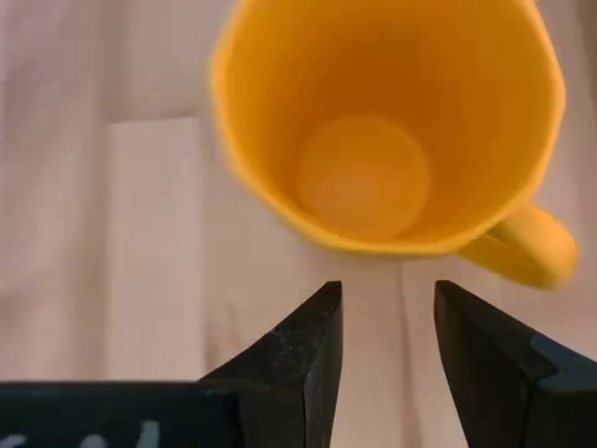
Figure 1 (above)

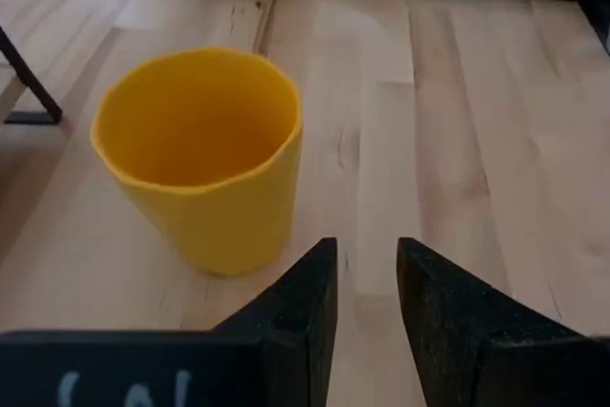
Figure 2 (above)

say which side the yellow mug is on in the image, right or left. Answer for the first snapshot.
right
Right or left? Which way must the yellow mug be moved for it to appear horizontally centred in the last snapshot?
right
